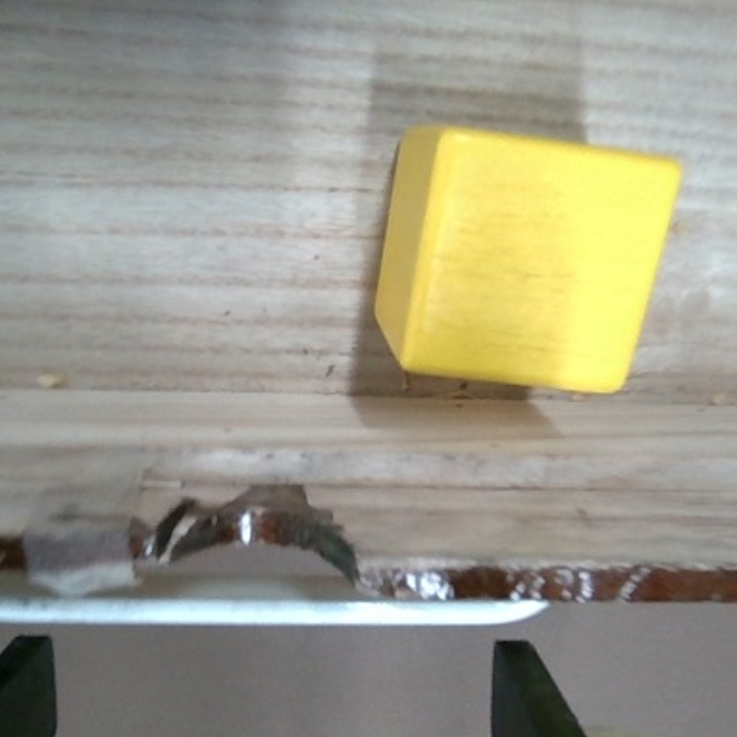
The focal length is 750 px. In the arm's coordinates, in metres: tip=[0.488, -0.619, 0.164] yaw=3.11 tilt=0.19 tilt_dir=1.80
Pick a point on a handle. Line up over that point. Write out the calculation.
Handle: pixel (235, 599)
Going straight down, the gripper lands at: (274, 543)
Error right in the image ≈ -0.013 m
Error up in the image ≈ -0.022 m
Image right, in the arm's axes = (cos(yaw), sin(yaw)) = (cos(3.11), sin(3.11)) = (-1.000, 0.032)
Image up, in the arm's axes = (-sin(yaw), cos(yaw)) = (-0.032, -1.000)
Move = error right * image right + error up * image up = -0.013 * (-1.000, 0.032) + (-0.022) * (-0.032, -1.000) = (0.014, 0.022) m
Target = tip + move = (0.488, -0.619) + (0.014, 0.022) = (0.502, -0.597) m
Distance to move = sqrt(0.014^2 + 0.022^2) = 0.026 m
Lined up before moving (within 0.02 m)? 0.026 >= 0.02, so no
